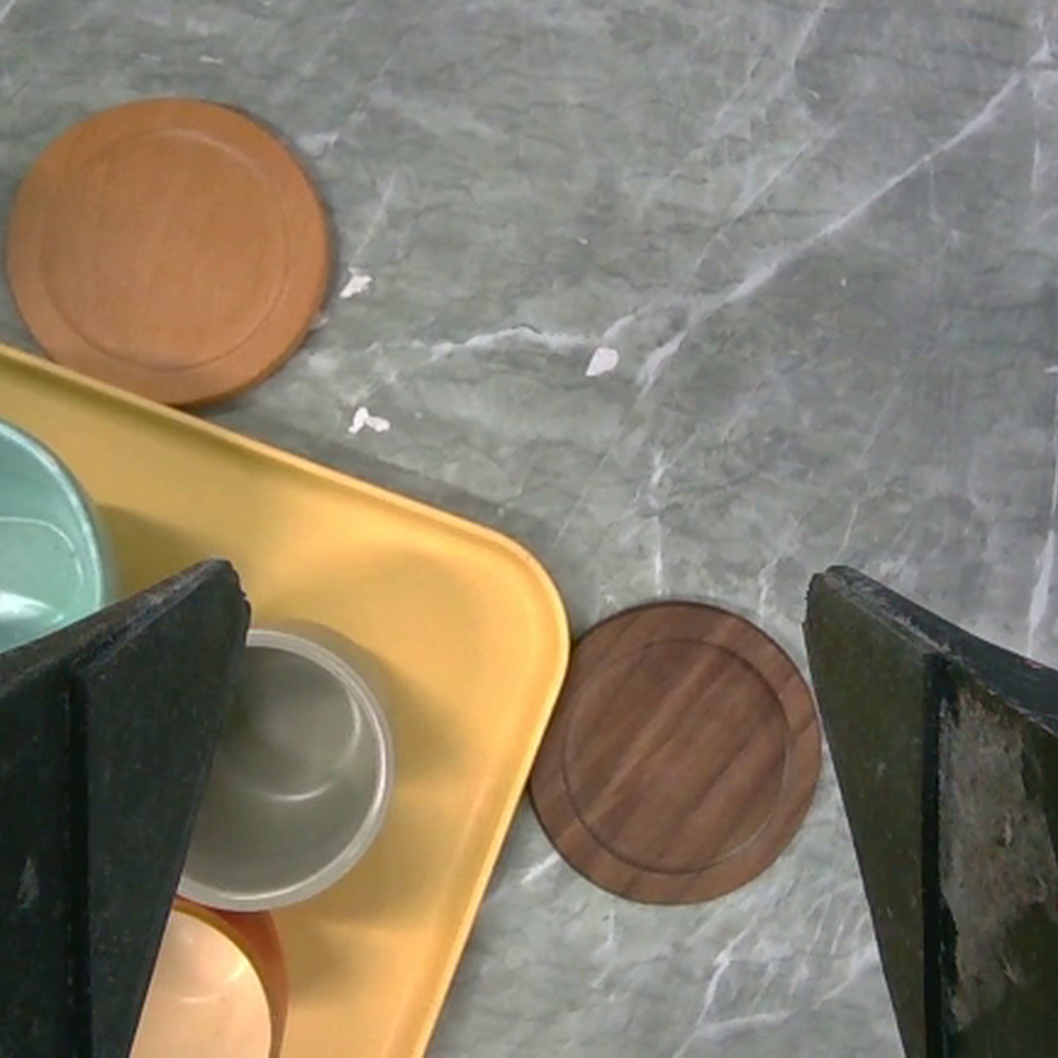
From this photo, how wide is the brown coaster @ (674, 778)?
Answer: 84 mm
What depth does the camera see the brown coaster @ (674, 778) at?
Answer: 287 mm
